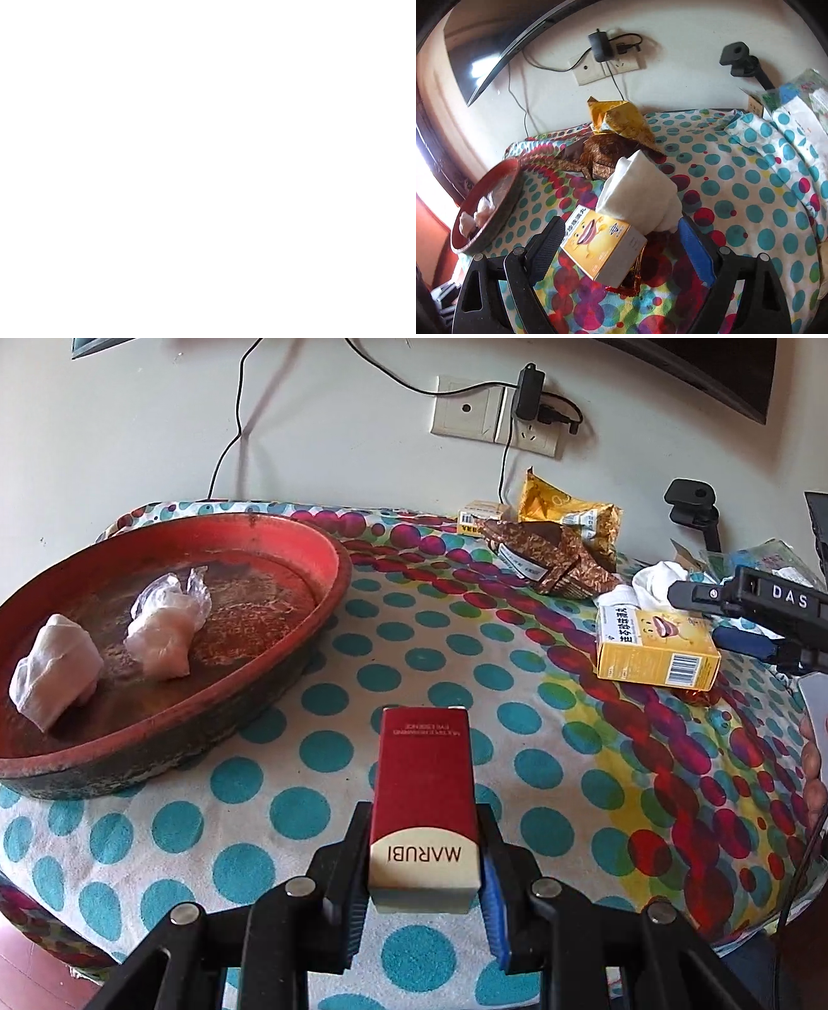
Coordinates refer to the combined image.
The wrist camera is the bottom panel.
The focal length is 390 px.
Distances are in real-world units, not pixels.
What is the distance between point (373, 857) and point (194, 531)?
37.8 centimetres

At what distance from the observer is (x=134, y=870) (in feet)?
0.348

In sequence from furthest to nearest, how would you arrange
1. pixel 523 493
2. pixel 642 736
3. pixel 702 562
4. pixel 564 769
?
pixel 702 562
pixel 523 493
pixel 642 736
pixel 564 769

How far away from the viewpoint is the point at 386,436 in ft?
1.450

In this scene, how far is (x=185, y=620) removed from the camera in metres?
0.195

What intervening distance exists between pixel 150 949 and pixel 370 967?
7.6cm

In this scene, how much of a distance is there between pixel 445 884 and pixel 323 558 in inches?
9.87

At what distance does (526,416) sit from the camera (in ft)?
1.228

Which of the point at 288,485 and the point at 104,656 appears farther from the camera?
the point at 288,485

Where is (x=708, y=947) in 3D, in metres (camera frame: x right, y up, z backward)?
(0.058, -0.052, -0.045)

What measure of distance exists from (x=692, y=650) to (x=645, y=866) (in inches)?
5.72

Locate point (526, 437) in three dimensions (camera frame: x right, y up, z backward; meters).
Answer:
(0.144, 0.317, -0.430)

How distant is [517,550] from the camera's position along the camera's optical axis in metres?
0.287

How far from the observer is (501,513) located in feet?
1.379

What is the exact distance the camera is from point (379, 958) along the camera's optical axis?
0.330 feet

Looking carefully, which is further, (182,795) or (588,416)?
(588,416)

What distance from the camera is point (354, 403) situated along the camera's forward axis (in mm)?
412

